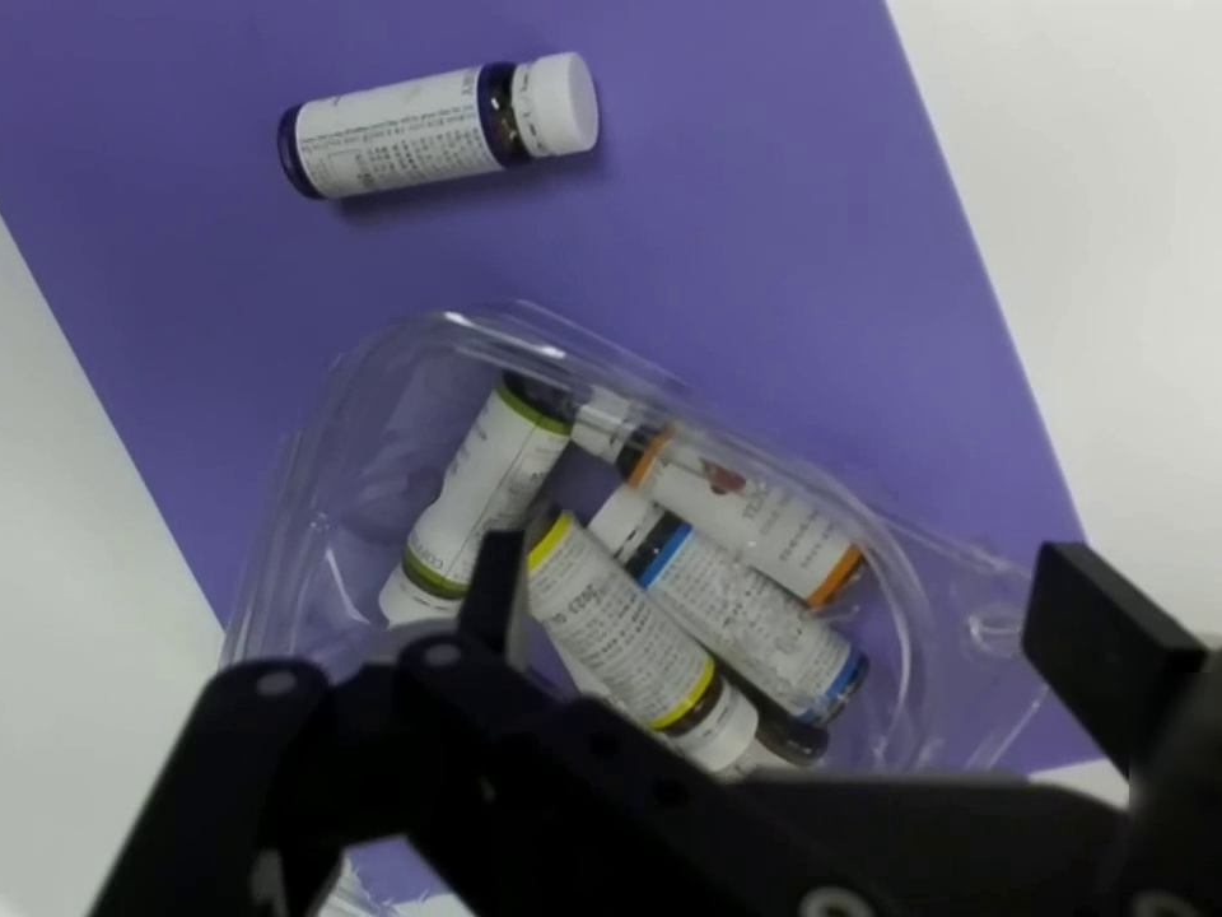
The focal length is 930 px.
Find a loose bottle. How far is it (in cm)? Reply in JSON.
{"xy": [438, 126], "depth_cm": 22.2}
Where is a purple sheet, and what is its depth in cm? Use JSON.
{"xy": [744, 191], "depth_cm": 22.9}
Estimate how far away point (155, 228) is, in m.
0.283
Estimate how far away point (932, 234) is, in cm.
22.0
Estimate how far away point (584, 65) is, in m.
0.223
